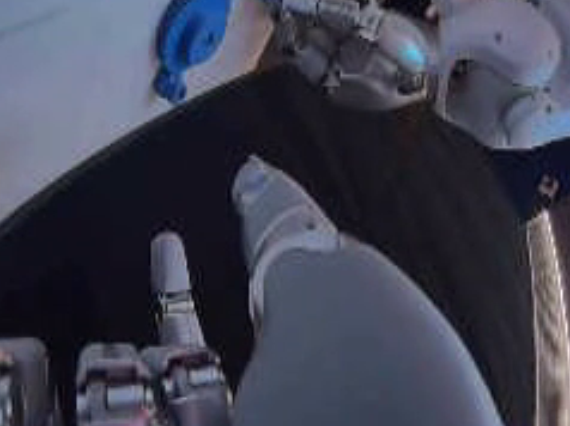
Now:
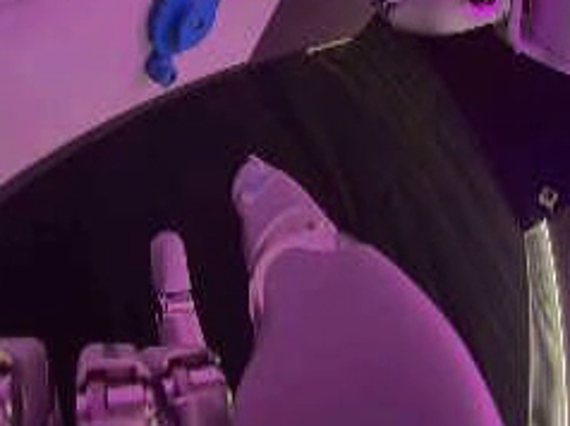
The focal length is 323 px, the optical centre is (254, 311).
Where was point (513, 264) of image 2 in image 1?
[515, 255]
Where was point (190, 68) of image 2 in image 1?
[199, 82]
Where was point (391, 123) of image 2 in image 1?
[391, 119]
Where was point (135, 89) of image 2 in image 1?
[144, 108]
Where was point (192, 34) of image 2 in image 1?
[202, 49]
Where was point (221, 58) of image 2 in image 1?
[230, 70]
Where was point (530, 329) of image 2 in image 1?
[534, 320]
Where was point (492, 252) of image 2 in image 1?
[493, 245]
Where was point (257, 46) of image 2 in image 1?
[264, 55]
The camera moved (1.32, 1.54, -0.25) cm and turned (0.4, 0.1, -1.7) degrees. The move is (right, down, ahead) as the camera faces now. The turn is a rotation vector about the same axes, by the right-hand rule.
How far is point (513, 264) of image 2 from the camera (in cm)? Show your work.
In image 1: (515, 255)
Lens distortion: too large to triangulate
Estimated depth ≈ 135.4 cm
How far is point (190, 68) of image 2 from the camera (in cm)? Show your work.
In image 1: (199, 82)
Lens distortion: too large to triangulate
Estimated depth ≈ 26.3 cm
